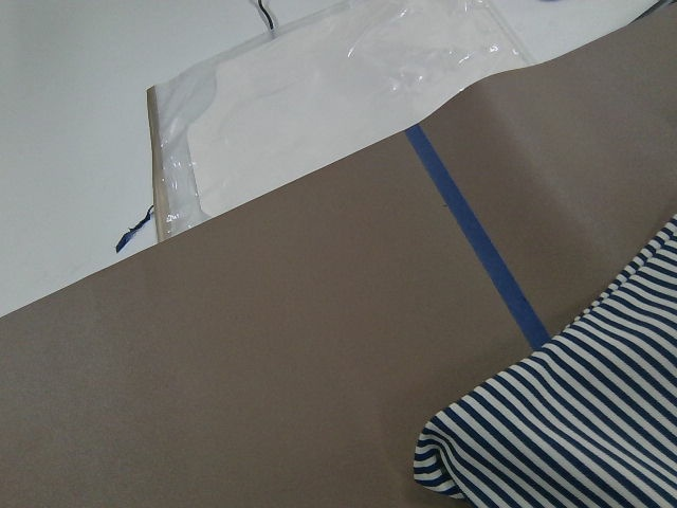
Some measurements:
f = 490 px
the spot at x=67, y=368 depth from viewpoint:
30.9 centimetres
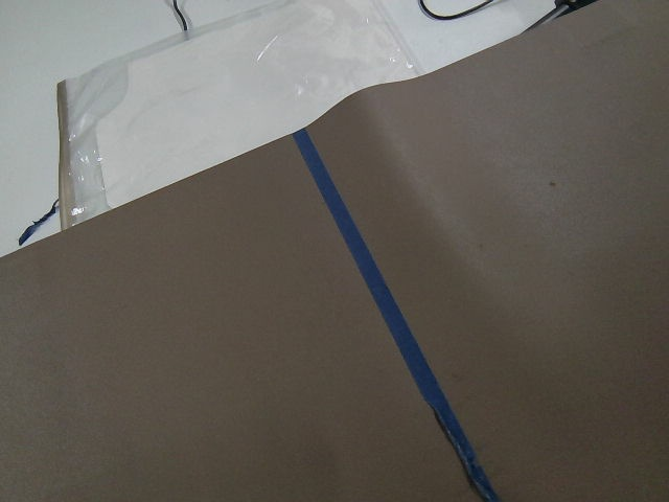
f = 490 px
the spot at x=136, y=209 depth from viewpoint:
33.3 centimetres
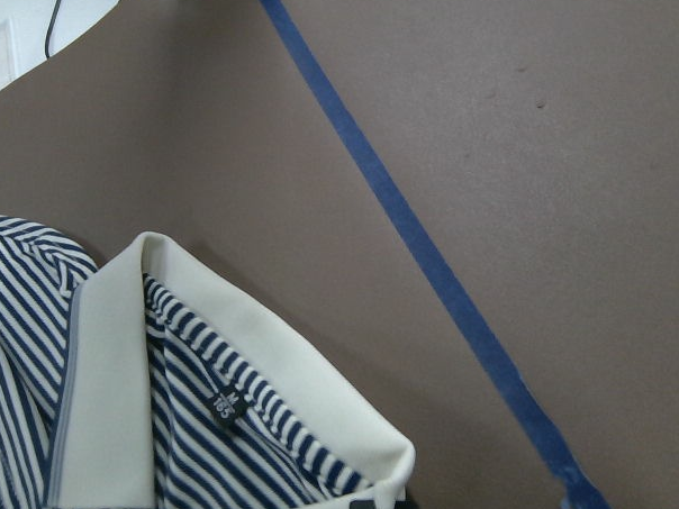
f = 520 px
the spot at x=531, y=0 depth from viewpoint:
24.1 centimetres
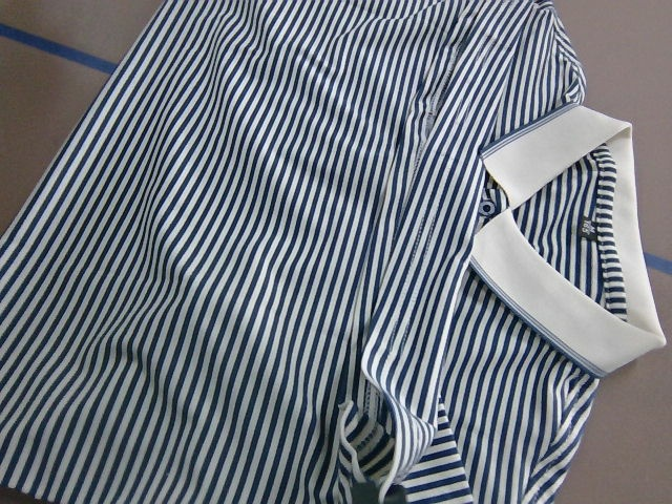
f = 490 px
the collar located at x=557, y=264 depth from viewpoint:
30.2 centimetres
